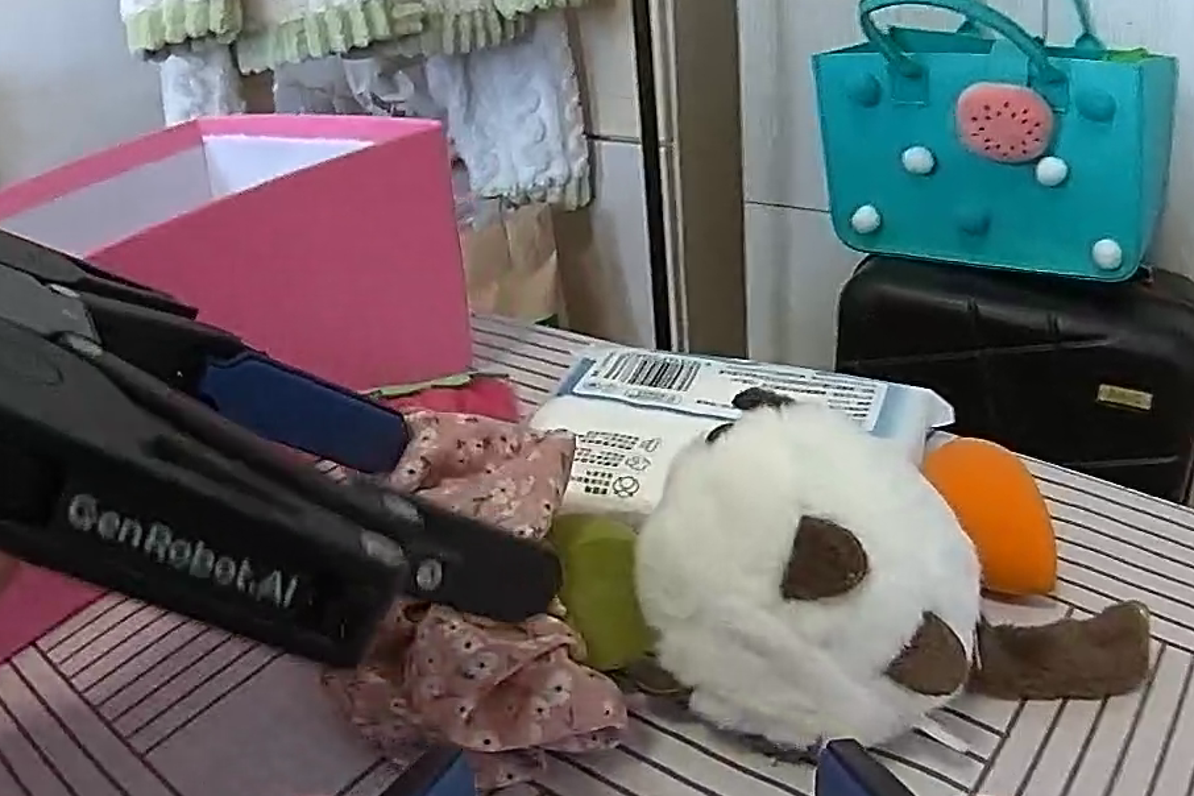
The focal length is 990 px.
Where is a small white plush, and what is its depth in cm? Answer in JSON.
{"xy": [809, 585], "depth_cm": 18.8}
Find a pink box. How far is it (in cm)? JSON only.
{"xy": [311, 240], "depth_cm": 31.1}
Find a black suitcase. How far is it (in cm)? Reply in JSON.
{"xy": [1087, 377], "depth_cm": 74.5}
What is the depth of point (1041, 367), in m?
0.763
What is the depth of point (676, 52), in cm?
114.9
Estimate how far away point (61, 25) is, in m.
1.174
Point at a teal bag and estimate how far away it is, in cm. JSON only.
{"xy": [985, 145], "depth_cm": 71.4}
